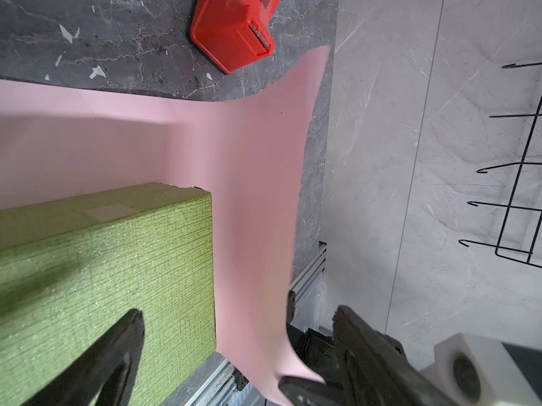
* **lateral correction for the paper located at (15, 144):** Left: 0.13 meters.
* **left/right shift for the olive-green cuboid box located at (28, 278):** Left: 0.08 meters.
* **forward gap from the jaw tips along the tool axis to the paper:** 0.07 meters.
* **vertical fingertip jog to the red tape dispenser in wrist frame:** Up: 0.12 meters.
